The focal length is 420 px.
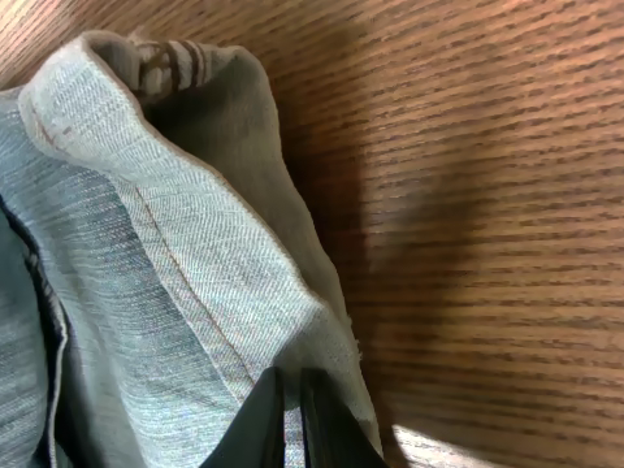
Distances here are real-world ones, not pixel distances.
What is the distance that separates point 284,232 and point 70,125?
0.04 m

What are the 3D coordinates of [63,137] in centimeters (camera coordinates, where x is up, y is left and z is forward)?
(1.9, 4.9, 8.1)

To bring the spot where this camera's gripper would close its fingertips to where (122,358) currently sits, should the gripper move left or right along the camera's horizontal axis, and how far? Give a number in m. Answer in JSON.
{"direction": "left", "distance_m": 0.047}

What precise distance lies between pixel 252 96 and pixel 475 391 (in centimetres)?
6.9

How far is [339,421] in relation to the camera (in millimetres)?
67

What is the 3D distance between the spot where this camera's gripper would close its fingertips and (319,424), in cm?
2.9

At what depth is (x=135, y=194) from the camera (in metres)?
0.09

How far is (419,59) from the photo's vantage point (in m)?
0.07

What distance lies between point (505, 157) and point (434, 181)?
0.46 inches

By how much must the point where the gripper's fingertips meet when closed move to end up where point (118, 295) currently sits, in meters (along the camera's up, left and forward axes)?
(0.019, 0.045, 0.007)

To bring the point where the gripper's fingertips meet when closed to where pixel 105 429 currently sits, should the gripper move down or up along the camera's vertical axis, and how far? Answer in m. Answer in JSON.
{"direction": "down", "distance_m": 0.024}

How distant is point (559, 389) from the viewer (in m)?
0.07

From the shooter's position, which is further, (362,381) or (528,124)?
(362,381)

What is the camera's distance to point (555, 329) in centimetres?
6.8

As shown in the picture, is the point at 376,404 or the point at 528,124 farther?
the point at 376,404

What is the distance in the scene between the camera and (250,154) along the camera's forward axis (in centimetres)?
8.1

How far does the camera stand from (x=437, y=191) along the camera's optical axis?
0.238ft

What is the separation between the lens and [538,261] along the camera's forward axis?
0.07 metres

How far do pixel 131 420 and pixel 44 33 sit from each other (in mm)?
118

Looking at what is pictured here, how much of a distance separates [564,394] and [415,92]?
0.183 ft

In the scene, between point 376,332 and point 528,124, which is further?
point 376,332

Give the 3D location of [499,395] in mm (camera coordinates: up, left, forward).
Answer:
(-29, -34, 76)

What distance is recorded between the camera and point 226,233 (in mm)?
80

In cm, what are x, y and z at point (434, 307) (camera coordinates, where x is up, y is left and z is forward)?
(-1.4, -2.3, 7.9)
